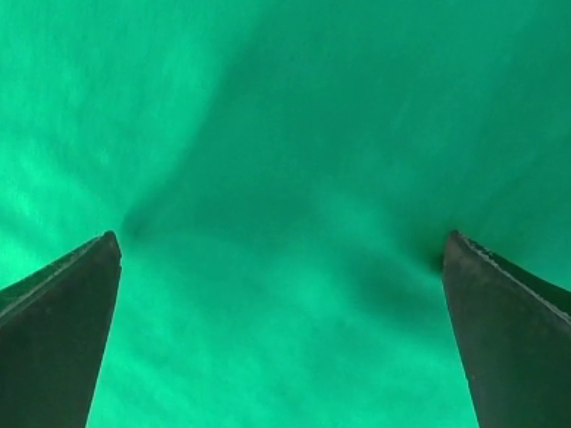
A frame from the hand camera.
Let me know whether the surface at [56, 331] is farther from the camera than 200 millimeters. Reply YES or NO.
NO.
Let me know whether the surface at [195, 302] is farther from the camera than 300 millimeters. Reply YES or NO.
NO.
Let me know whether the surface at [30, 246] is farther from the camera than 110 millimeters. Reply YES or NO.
YES.
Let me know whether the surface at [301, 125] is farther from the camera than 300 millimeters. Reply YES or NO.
NO.
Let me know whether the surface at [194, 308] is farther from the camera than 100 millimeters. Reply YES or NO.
YES.
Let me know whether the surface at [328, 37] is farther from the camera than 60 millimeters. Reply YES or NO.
YES.
